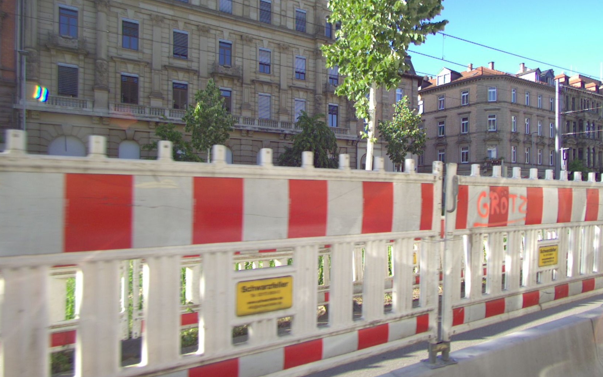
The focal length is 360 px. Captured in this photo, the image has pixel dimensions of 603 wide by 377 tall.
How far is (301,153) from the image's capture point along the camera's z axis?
26.3 meters

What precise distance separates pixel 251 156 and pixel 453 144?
31.5m

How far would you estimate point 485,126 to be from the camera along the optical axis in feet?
150

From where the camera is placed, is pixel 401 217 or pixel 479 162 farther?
pixel 479 162

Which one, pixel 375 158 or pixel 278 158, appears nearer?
pixel 278 158

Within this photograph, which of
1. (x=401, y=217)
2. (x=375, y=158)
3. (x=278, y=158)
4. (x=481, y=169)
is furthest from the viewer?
(x=481, y=169)

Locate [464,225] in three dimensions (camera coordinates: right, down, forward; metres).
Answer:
(0.98, 0.21, 2.13)

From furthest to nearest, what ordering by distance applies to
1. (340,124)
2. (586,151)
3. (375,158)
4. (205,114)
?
(586,151) → (375,158) → (340,124) → (205,114)

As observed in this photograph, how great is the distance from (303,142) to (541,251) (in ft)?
67.2

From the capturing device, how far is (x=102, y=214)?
19.4 m

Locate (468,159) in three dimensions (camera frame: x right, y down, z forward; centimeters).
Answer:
(2201, -365, 4686)

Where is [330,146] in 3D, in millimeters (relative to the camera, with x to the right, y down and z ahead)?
(2241, -3106, 27940)

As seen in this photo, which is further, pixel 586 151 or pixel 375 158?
pixel 586 151

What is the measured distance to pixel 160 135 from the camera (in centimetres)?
2636

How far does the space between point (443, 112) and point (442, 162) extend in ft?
21.9

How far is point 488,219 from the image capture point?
2.28m

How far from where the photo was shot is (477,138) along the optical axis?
4593cm

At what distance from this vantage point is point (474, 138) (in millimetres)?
46168

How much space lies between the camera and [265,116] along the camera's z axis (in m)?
29.5

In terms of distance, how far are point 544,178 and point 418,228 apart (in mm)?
58480

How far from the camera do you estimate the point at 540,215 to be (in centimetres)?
258

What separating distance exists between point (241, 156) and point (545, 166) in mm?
44107

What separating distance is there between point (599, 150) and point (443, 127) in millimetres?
30183
